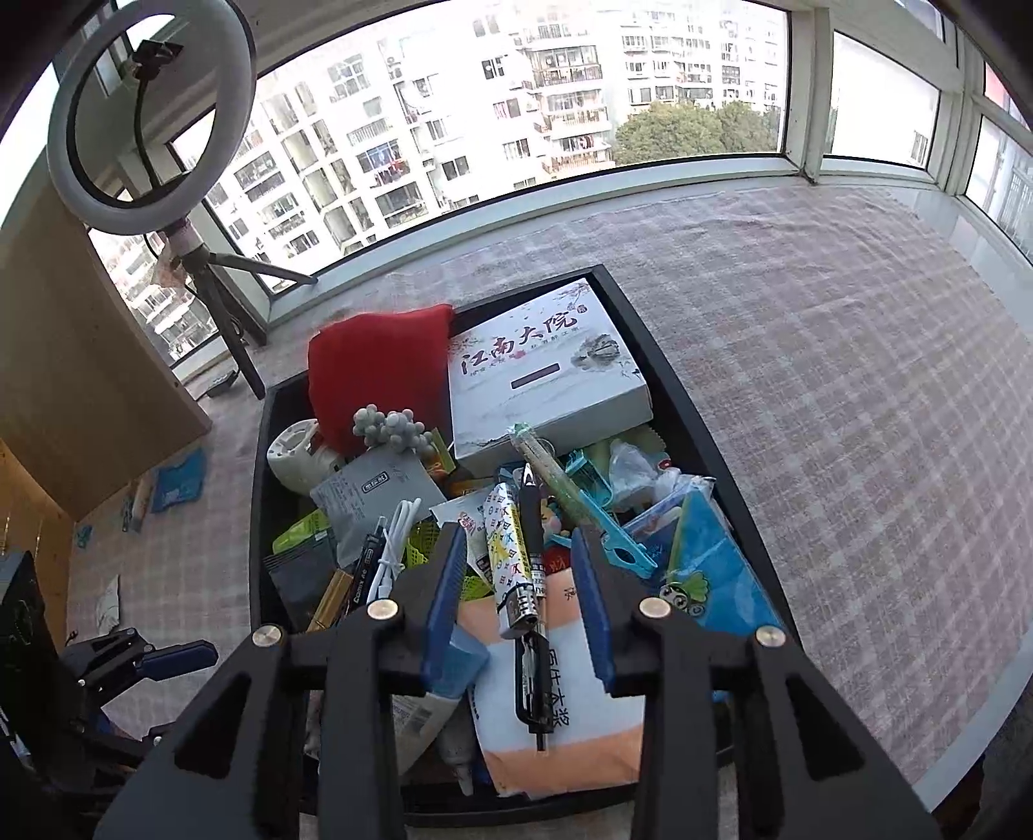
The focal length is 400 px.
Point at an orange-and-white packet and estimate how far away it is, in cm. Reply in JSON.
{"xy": [569, 724], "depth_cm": 13.3}
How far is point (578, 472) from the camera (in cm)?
21.2
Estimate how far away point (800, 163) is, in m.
0.42
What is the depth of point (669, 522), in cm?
18.1
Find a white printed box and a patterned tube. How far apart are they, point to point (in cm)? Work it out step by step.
White printed box: at (549, 382), depth ~ 23.8 cm
Patterned tube: at (511, 563), depth ~ 16.8 cm
Gap in the image plane ~ 9.0 cm
Depth gap = 23.8 - 16.8 = 7.0 cm
Total distance = sqrt(gap in the image plane**2 + depth gap**2) = sqrt(9.0**2 + 7.0**2) = 11.4 cm
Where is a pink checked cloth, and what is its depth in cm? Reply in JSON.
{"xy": [807, 362], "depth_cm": 27.2}
